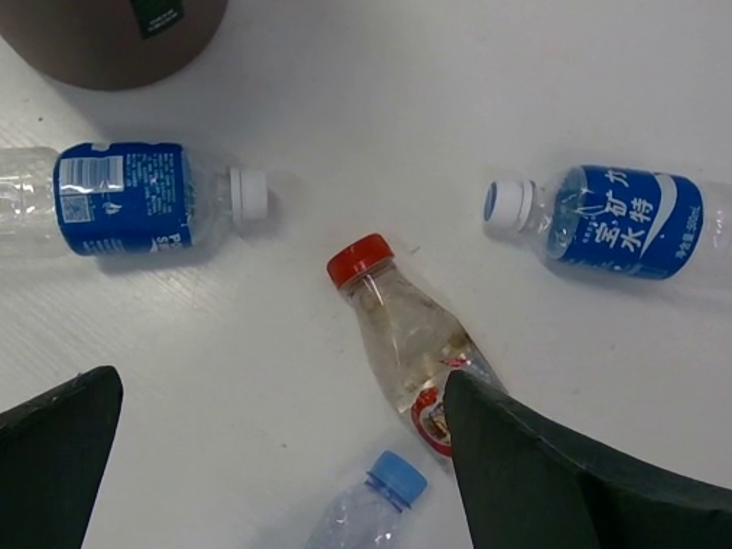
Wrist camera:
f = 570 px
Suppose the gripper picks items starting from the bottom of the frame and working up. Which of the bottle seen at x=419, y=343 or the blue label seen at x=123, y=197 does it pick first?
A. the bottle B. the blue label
A. the bottle
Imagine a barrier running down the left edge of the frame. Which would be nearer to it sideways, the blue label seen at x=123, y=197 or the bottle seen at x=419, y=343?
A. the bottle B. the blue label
B. the blue label
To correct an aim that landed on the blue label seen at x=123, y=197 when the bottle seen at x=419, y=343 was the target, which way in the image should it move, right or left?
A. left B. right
B. right
